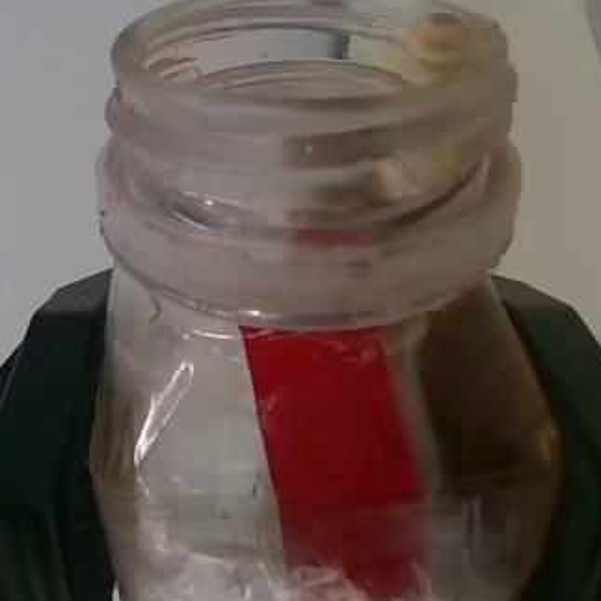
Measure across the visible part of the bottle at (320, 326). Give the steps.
True size ≈ 3.7 cm
Opposite edges: (106, 326), (510, 326)
Size in pixels = 510 - 106 = 404 px
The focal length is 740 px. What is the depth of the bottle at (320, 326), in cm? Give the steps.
Distance = focal length * true size / size in pixels = 740 * 3.7 / 404 = 6.8 cm
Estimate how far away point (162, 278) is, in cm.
6.6
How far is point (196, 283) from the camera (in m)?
0.064
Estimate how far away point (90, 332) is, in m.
0.072
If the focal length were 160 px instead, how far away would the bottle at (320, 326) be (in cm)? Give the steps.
Distance = focal length * true size / size in pixels = 160 * 3.7 / 404 = 1.5 cm
